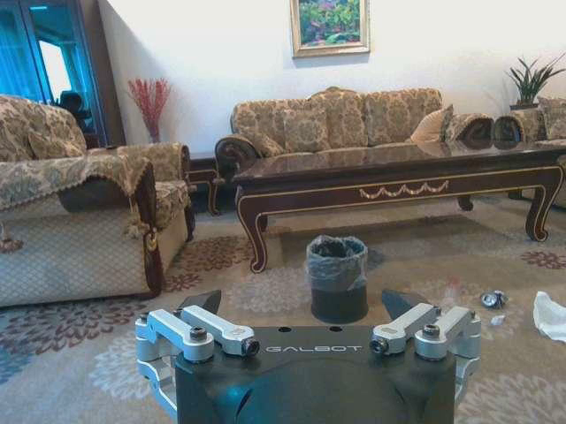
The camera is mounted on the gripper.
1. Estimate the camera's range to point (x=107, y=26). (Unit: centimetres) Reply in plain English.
From the viewpoint of this photo, point (x=107, y=26) is 330.6 cm away.
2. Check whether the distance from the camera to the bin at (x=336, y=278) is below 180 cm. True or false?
True
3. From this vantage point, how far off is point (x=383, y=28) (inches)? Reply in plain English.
Seen from the camera, point (x=383, y=28) lies at a depth of 136.5 in.
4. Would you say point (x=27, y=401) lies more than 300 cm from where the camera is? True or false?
False
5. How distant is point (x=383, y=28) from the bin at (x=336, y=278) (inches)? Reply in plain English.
The bin at (x=336, y=278) and point (x=383, y=28) are 124.5 in apart.
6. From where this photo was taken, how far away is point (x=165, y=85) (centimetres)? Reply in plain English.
From the viewpoint of this photo, point (x=165, y=85) is 344.2 cm away.
